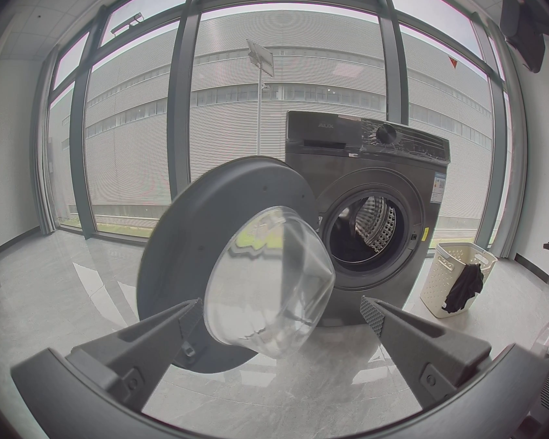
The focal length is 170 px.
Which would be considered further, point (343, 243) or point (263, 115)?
point (263, 115)

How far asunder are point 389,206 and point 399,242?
0.139 metres

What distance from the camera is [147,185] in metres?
1.184

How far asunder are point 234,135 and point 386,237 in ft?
3.511

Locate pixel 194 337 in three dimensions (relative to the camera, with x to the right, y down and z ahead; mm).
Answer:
(-118, 173, 203)

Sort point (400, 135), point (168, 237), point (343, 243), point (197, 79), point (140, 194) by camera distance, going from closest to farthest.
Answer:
point (168, 237) → point (400, 135) → point (343, 243) → point (197, 79) → point (140, 194)

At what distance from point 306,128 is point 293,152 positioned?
0.076 m

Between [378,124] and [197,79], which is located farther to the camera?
[197,79]

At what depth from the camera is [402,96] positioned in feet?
2.446

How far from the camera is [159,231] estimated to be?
0.164m

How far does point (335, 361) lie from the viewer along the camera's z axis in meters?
0.519

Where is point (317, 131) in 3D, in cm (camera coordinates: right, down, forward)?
(11.7, -24.1, 42.2)

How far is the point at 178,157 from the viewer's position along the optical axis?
100.1 centimetres

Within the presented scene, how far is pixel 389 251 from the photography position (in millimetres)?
575

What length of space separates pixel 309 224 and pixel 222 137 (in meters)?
0.973

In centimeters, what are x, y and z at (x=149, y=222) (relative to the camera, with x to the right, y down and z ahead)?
(-112.9, 3.5, 131.4)

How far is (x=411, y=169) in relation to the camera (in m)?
0.433

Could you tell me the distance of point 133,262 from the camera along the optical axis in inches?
43.95

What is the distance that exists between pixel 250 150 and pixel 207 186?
98.9 cm

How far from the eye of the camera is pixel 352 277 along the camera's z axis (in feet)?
1.893

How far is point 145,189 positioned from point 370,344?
180.8cm

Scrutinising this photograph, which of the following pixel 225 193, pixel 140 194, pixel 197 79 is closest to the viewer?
pixel 225 193
